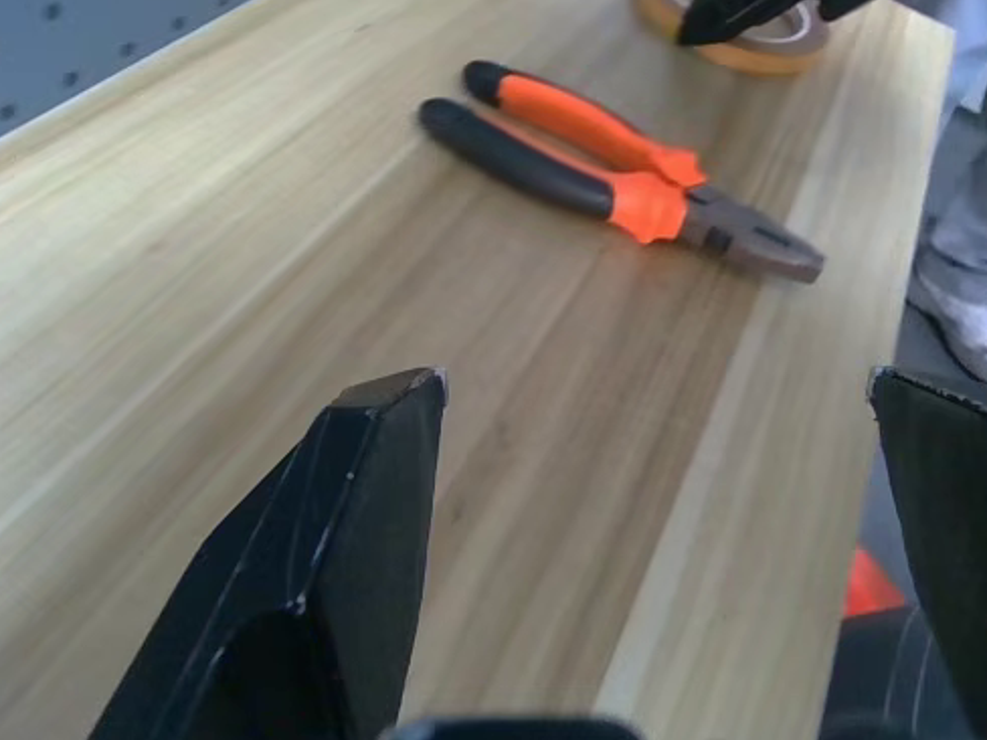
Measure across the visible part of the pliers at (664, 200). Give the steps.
Real span: about 14.9 cm
Endpoints: (486, 111), (816, 276)
Apparent span = sqrt((816 - 486)^2 + (276 - 111)^2) = 369 px
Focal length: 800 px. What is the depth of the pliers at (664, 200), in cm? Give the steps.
Depth = focal length * real span / apparent span = 800 * 14.9 / 369 = 32.3 cm
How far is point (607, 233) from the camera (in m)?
0.306
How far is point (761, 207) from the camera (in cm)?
34.1
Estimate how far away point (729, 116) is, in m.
0.379
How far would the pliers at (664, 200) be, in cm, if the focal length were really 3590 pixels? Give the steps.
Depth = focal length * real span / apparent span = 3590 * 14.9 / 369 = 145.0 cm
